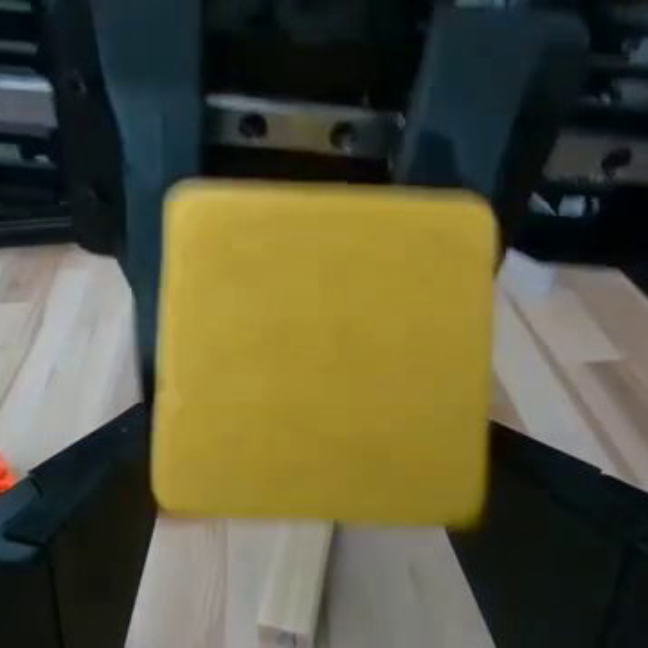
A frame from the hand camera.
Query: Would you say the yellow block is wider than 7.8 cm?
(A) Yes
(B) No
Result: B
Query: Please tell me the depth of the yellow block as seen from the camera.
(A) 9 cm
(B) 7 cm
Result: B
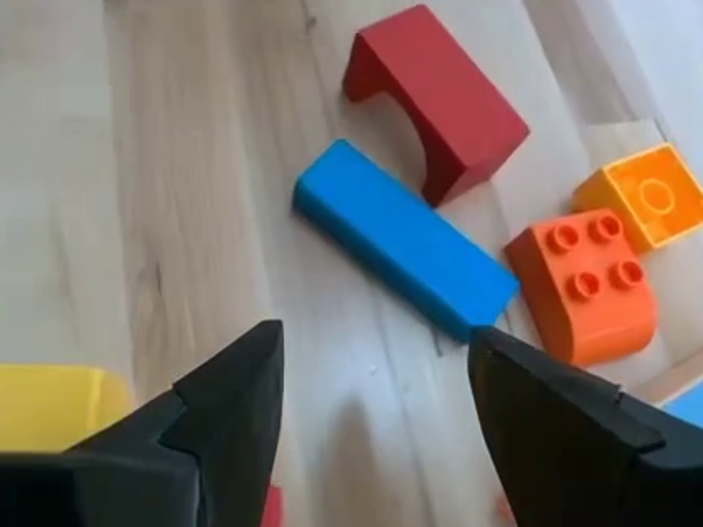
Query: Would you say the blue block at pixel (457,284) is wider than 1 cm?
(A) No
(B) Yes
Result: B
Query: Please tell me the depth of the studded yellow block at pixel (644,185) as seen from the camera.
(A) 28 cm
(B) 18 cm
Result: B
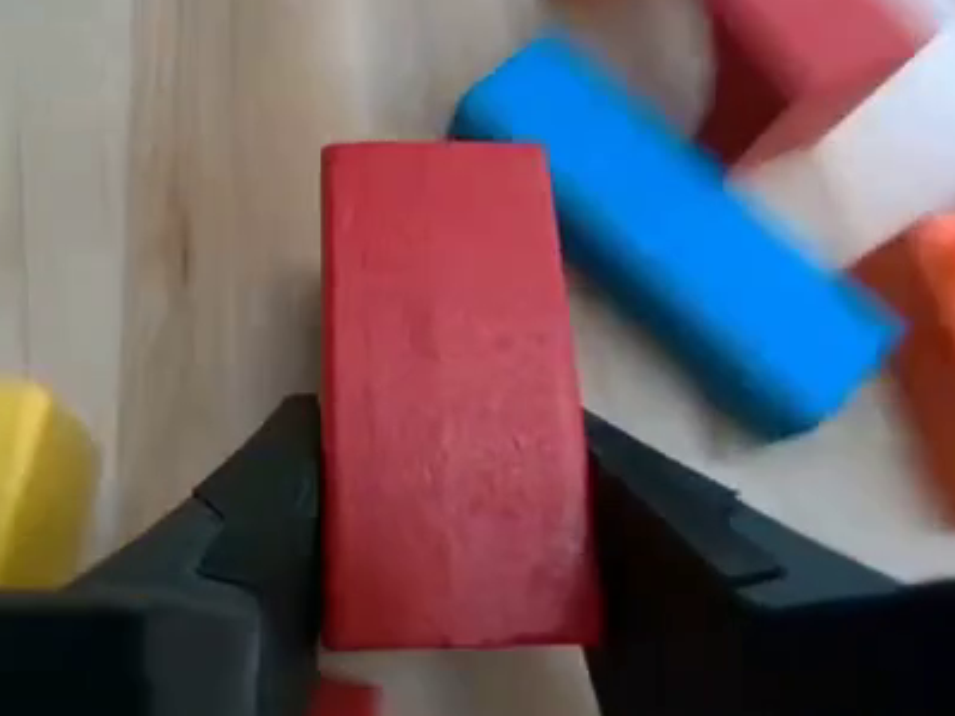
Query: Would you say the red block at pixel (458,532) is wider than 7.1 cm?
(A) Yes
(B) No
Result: B
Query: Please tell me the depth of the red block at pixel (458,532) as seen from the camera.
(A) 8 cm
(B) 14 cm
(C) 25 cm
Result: A
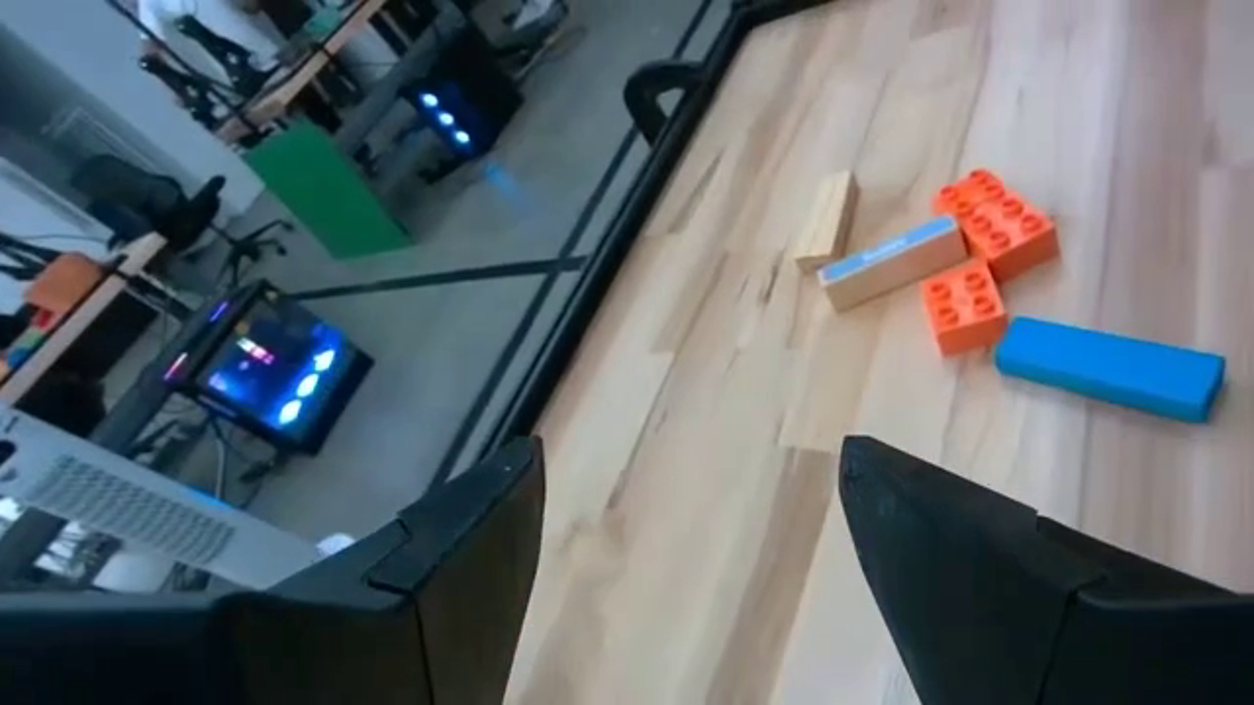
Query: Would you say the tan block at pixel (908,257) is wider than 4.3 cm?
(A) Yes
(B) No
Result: B
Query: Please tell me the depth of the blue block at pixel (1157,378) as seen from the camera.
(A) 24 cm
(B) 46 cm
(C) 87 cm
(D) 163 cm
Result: A
